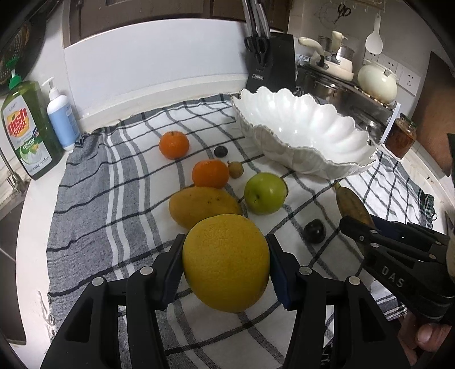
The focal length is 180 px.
(1) If the picture were gradually cropped from its left side, which of the dark plum seen at [314, 231] or the large yellow citrus seen at [226, 264] would survive longer?
Solution: The dark plum
(2) If the photo were cut along a vertical line running between the small brown fruit seen at [235, 169] and the dark plum seen at [314, 231], which piece would hold the small brown fruit seen at [235, 169], the right or left one?
Solution: Left
(3) Of the small dark fruit seen at [220, 151] and the dark plum seen at [314, 231], is the dark plum seen at [314, 231] the one that isn't nearer the camera?
Solution: No
